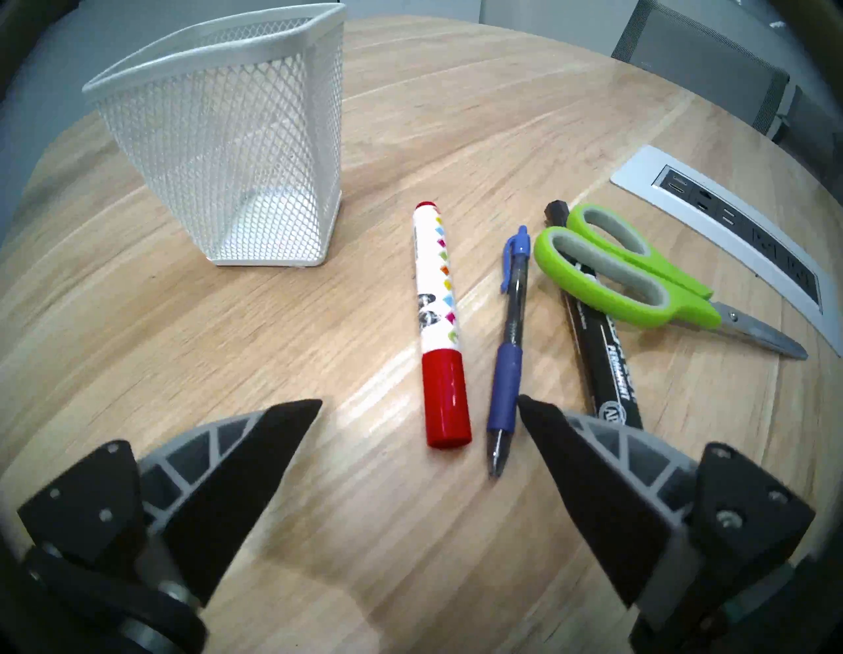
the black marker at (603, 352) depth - 13.1 centimetres
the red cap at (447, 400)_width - 1.6 centimetres
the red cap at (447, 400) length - 3.7 centimetres
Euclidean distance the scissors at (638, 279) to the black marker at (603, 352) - 4.6 centimetres
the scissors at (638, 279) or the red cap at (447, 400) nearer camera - The red cap
